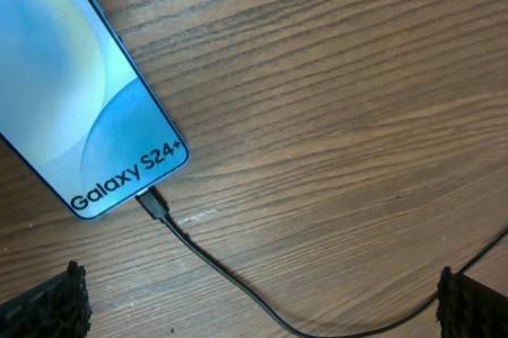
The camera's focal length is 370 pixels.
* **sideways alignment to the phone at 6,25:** 11.5 centimetres to the left
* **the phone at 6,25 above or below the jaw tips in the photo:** above
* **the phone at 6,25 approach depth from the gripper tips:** 10.2 centimetres
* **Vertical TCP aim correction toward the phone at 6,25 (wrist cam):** up
